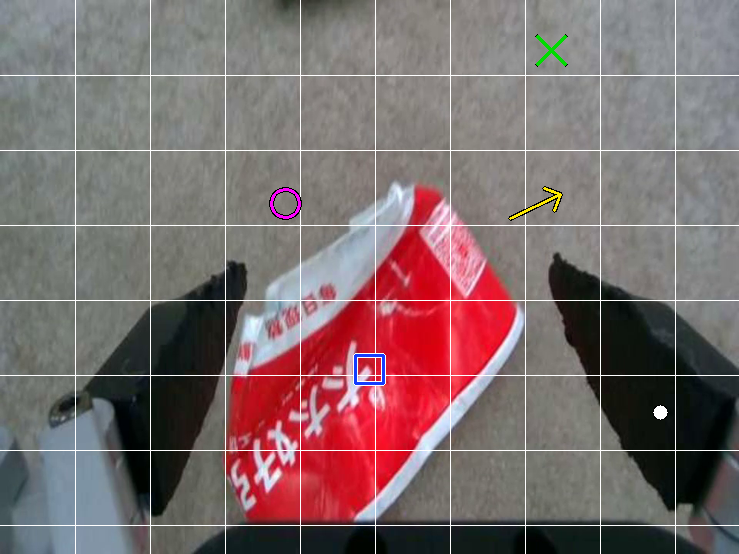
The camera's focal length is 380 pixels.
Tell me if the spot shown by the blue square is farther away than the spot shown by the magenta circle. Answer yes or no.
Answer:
no
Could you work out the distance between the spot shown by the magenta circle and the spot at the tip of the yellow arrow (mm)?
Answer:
Roughly 167mm.
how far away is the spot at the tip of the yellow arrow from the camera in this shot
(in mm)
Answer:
227mm or so.
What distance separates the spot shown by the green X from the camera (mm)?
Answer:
Looks like 255mm.
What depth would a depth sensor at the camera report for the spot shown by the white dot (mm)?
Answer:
Looks like 83mm.
